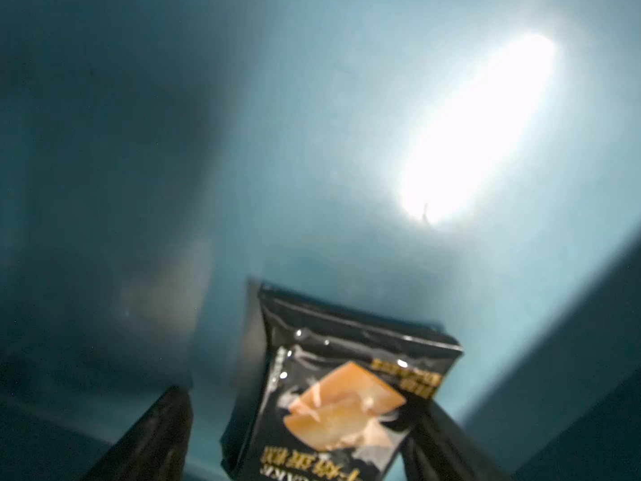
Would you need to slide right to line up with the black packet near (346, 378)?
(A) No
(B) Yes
B
